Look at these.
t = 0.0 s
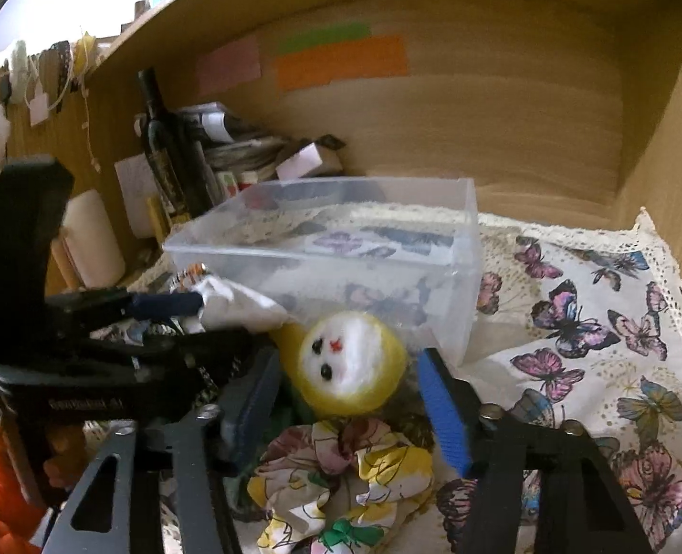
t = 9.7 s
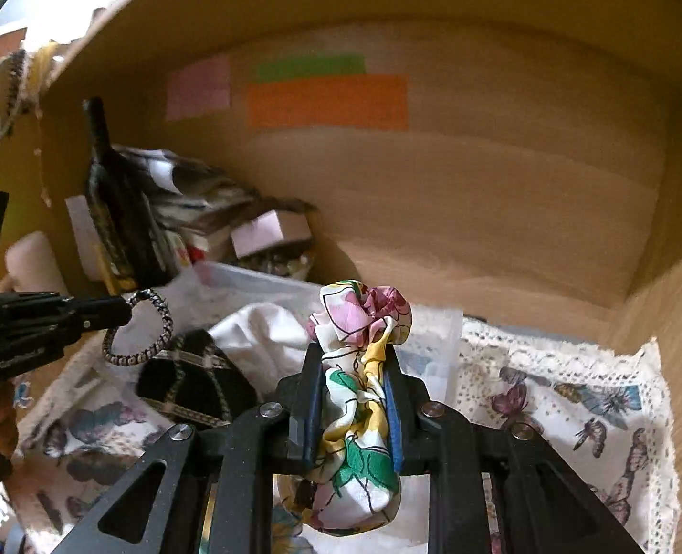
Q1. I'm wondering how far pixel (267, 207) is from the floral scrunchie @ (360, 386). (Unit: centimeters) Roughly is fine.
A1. 28 centimeters.

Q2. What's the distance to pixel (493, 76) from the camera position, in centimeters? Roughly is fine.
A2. 22 centimeters.

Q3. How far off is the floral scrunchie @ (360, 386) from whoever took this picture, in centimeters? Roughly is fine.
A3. 10 centimeters.

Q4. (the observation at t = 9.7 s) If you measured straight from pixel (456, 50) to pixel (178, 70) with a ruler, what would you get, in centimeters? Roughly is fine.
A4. 40 centimeters.

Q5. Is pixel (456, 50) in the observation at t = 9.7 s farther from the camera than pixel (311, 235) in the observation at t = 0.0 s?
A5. Nope.

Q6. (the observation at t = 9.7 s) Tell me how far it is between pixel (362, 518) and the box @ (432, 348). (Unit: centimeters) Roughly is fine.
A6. 22 centimeters.

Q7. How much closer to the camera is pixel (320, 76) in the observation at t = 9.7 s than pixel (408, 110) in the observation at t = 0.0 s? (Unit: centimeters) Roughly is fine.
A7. 8 centimeters.

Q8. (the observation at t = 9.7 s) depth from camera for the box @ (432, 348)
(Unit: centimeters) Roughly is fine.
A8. 27 centimeters.

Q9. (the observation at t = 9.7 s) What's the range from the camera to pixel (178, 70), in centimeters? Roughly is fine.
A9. 33 centimeters.

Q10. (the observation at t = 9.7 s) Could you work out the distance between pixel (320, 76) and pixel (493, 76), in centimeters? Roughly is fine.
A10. 19 centimeters.

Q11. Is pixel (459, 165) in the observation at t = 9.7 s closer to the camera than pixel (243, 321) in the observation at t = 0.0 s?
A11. Nope.

